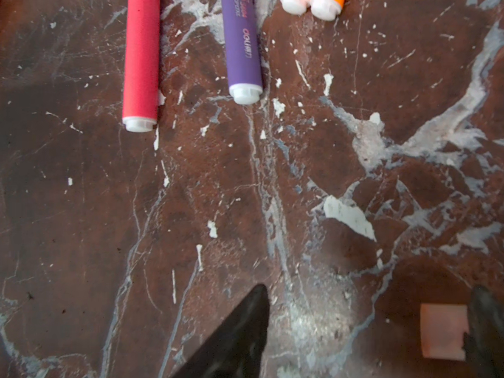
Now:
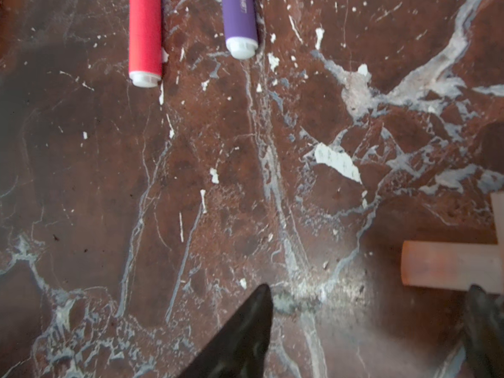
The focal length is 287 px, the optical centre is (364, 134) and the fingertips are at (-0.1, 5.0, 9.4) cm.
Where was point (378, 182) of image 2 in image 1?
[394, 240]
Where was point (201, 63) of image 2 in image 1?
[201, 107]
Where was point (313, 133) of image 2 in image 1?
[321, 185]
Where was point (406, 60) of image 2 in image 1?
[421, 109]
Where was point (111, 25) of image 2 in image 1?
[104, 65]
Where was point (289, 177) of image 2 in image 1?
[295, 233]
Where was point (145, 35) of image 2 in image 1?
[140, 77]
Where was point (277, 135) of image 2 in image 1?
[282, 186]
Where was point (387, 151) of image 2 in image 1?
[403, 206]
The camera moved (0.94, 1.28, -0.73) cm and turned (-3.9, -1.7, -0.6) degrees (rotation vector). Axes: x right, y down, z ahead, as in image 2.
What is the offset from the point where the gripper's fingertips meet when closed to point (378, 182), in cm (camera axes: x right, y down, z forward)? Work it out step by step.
In image 1: (394, 240)
Lens distortion: small, but non-square pixels can throw off triangulation
Estimated depth ≈ 12.8 cm
Right of the camera = (x - centre x) * depth / focal length = (378 - 364) * 12.8 / 287 = 0.6 cm
Down from the camera = (y - centre y) * depth / focal length = (182 - 134) * 12.8 / 287 = 2.1 cm
From the fingertips = (right, down, depth) - fingertips = (0.6, 2.1, 12.8) - (-0.1, 5.0, 9.4) = (0.7, -2.9, 3.4) cm
Would closing now pinch that exact spot? no
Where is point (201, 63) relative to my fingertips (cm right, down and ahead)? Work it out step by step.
In image 1: (201, 107)
Lens distortion: small, but non-square pixels can throw off triangulation
Estimated depth ≈ 16.7 cm
Right of the camera ≈ -9.5 cm
Down from the camera ≈ -3.9 cm
From the fingertips = (right, down, depth) - fingertips = (-9.5, -3.9, 16.7) - (-0.1, 5.0, 9.4) = (-9.4, -8.9, 7.3) cm
Would closing now pinch that exact spot? no
